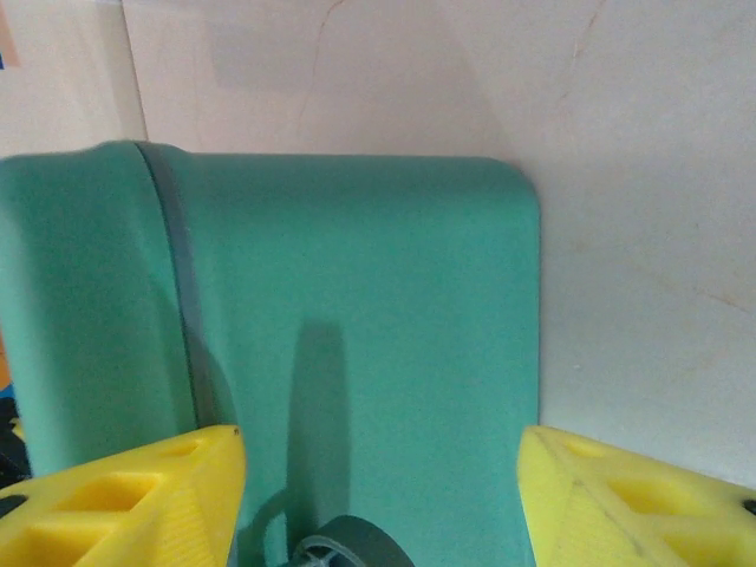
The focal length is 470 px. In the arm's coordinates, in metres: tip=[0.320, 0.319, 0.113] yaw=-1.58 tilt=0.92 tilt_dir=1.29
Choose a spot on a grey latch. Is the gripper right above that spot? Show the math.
Grey latch: pixel (344, 549)
Where the gripper would land: (616, 339)
Gap right in the picture ~ 0.000 m
Gap up in the picture ~ -0.019 m
Picture right, in the arm's axes = (cos(yaw), sin(yaw)) = (cos(-1.58), sin(-1.58)) = (-0.009, -1.000)
Picture up, in the arm's axes = (-sin(yaw), cos(yaw)) = (1.000, -0.009)
Move = gap right * picture right + gap up * picture up = 0.000 * (-0.009, -1.000) + (-0.019) * (1.000, -0.009) = (-0.019, 0.000) m
Goal = tip + move = (0.320, 0.319) + (-0.019, 0.000) = (0.301, 0.319) m
Distance to move = sqrt((-0.019)**2 + 0.000**2) = 0.019 m
Lined up (within 0.02 m)? 0.019 < 0.02, so yes
